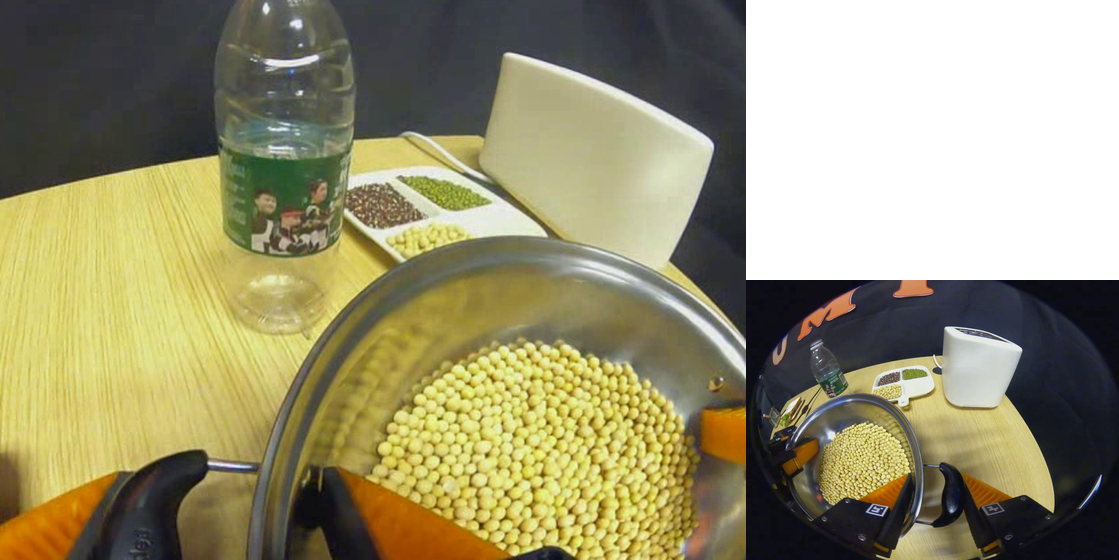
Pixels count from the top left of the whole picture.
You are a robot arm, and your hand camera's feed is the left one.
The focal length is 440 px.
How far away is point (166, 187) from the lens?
36.2cm

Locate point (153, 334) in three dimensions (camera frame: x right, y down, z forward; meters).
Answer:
(-0.125, 0.036, 0.218)

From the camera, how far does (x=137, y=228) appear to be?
301 millimetres

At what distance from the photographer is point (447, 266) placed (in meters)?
0.186

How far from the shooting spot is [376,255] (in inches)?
12.18

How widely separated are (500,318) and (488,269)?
3.8 cm

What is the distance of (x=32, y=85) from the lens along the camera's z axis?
28.4cm

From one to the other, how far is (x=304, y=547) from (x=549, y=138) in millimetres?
397

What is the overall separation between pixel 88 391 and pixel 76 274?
0.391ft

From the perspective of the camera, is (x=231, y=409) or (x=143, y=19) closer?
(x=231, y=409)

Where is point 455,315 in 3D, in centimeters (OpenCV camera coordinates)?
(4.1, 1.8, 20.2)

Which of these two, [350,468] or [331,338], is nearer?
[331,338]

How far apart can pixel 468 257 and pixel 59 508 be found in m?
0.192

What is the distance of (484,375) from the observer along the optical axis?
0.216 metres

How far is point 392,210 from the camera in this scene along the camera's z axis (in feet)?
1.091

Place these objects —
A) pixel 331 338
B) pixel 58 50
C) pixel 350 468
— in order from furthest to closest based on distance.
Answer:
pixel 58 50, pixel 350 468, pixel 331 338

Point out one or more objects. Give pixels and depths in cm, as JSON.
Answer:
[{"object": "steel pot", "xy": [500, 260], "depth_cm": 20.1}, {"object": "plastic bottle", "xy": [286, 133], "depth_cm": 16.1}]

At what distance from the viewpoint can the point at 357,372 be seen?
159mm
